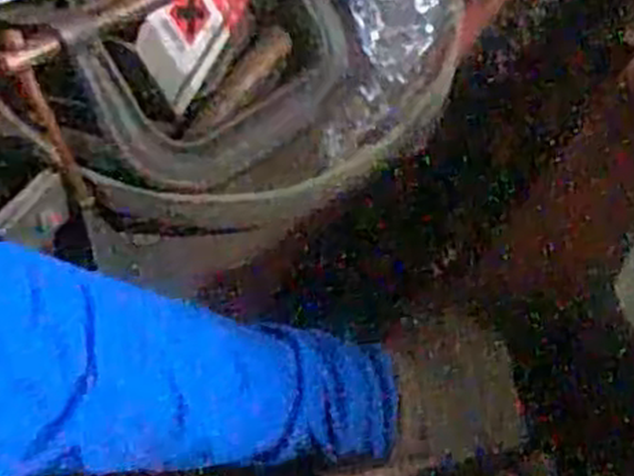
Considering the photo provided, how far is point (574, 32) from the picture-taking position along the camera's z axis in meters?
0.78

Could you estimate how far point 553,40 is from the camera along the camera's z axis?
78.1 centimetres

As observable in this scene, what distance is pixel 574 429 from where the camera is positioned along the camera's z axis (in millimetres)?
419

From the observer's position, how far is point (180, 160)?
0.72 metres

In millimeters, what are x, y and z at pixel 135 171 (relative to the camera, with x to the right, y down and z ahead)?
(-132, -49, 715)

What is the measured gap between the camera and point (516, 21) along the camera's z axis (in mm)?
793

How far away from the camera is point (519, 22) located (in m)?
0.79

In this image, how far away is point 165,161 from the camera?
717 millimetres

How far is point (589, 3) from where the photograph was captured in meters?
0.79

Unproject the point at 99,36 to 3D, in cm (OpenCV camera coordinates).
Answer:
(-15.3, -14.7, 70.6)

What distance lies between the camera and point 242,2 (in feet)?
2.70

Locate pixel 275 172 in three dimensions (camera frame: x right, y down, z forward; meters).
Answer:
(-0.028, -0.052, 0.730)
